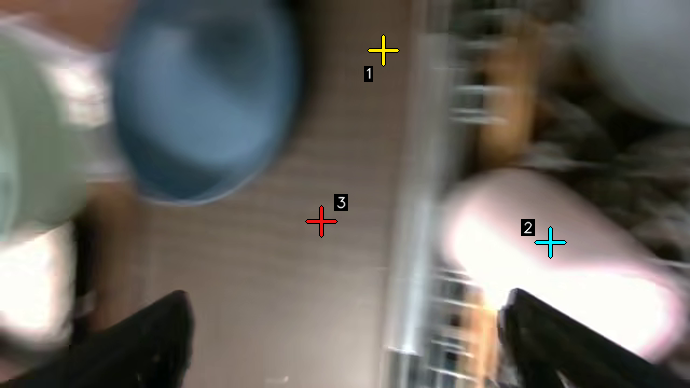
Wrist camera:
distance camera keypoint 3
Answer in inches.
11.7
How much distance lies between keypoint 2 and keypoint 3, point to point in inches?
7.2
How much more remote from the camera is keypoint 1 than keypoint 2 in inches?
5.0
